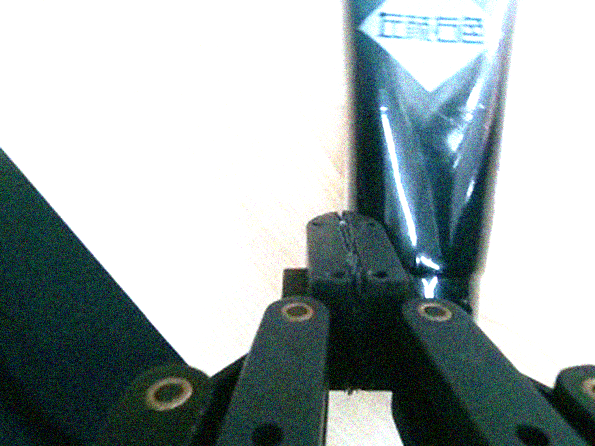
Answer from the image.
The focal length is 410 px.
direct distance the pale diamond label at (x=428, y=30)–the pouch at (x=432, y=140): 3.1 centimeters
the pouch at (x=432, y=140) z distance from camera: 11.0 centimeters
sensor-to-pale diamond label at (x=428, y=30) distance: 11.2 centimeters
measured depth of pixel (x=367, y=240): 8.9 centimeters
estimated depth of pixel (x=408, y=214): 10.6 centimeters
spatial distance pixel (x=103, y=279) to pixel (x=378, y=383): 12.6 centimeters
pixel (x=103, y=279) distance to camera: 16.2 centimeters
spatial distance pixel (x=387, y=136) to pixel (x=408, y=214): 2.3 centimeters
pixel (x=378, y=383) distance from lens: 7.8 centimeters
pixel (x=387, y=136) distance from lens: 11.3 centimeters
